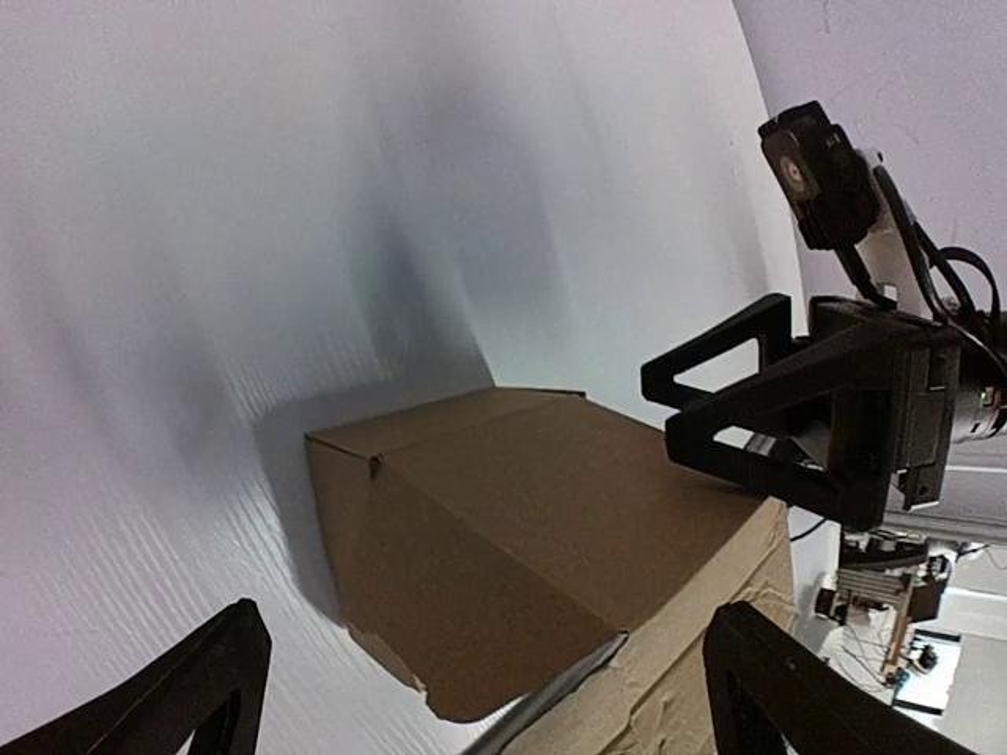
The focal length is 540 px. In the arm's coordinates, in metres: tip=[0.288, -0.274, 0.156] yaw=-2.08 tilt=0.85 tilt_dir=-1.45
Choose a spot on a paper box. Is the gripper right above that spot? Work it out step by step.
Paper box: at (520, 535)
Spot straight below the gripper: (247, 501)
Gap right in the image ≈ 0.046 m
Gap up in the image ≈ 0.005 m (as if seen from straight overhead; perspective puts the point's pixel below the landing spot)
Image right, in the arm's axes = (cos(yaw), sin(yaw)) = (cos(-2.08), sin(-2.08)) = (-0.487, -0.873)
Image up, in the arm's axes = (-sin(yaw), cos(yaw)) = (0.873, -0.487)
Move = gap right × image right + gap up × image up = 0.046 × (-0.487, -0.873) + 0.005 × (0.873, -0.487) = (-0.018, -0.043) m
Goal = tip + move = (0.288, -0.274) + (-0.018, -0.043) = (0.270, -0.317) m
Length of the move = √((-0.018)² + (-0.043)²) = 0.047 m
Lined up (within 0.02 m)? 0.047 ≥ 0.02, so no
